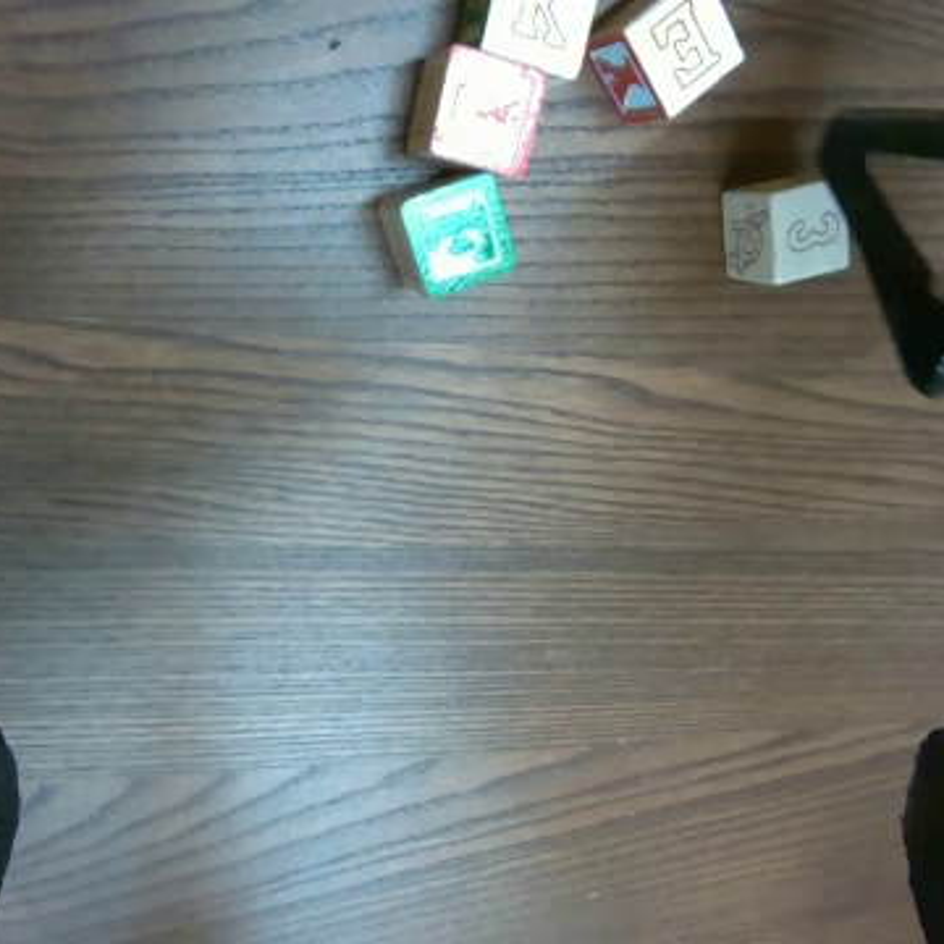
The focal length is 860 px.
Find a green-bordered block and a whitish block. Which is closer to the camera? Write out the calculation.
Green-bordered block: at (449, 224), depth ~ 24.5 cm
Whitish block: at (787, 224), depth ~ 27.6 cm
Depths: 24.5 < 27.6
Answer: green-bordered block
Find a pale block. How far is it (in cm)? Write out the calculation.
Position in the image: (483, 90)
Edges: (417, 95), (537, 123)
Size in pixels = sqrt((537 - 417)**2 + (123 - 95)**2) = 123 px
Actual size ~ 3.5 cm
Depth = focal length * actual size / size in pixels = 860 * 3.5 / 123 = 24.5 cm
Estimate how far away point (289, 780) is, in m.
0.325
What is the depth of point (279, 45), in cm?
24.6
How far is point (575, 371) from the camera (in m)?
0.304
